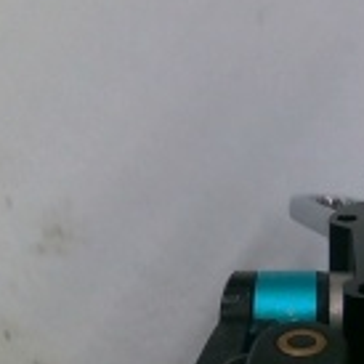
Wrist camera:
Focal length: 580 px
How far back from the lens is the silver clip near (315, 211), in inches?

7.3 inches

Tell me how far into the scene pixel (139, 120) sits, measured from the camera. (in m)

0.211 metres

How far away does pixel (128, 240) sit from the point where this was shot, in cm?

19.7 centimetres

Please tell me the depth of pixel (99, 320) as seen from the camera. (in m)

0.190 metres

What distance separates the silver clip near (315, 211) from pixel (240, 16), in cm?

8.1 centimetres

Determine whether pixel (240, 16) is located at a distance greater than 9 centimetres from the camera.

yes

